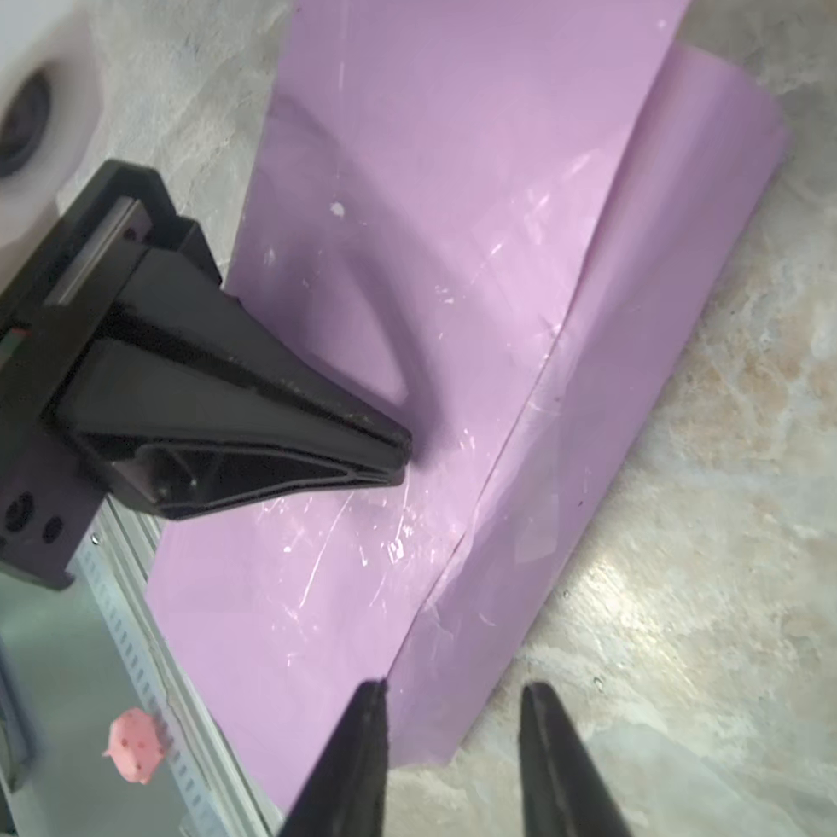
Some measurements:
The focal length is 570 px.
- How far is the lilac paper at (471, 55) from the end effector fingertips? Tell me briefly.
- The lilac paper at (471, 55) lies roughly 5.1 inches from the fingertips.
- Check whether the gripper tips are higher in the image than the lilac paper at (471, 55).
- No.
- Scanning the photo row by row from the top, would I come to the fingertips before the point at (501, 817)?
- Yes.
